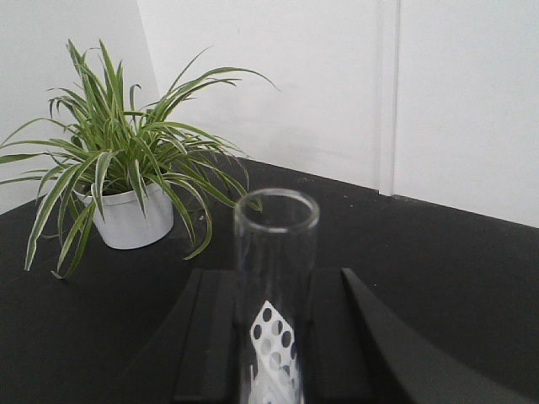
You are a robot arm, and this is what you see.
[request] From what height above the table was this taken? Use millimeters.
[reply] 442 millimeters
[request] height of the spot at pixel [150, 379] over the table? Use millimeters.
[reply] 379 millimeters
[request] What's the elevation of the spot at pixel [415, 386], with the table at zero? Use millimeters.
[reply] 380 millimeters
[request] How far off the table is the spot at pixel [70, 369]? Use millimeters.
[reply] 0 millimeters
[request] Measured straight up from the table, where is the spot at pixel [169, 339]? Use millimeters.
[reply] 375 millimeters
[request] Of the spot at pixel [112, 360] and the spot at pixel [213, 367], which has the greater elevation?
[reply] the spot at pixel [213, 367]
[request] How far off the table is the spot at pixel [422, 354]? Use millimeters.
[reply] 375 millimeters
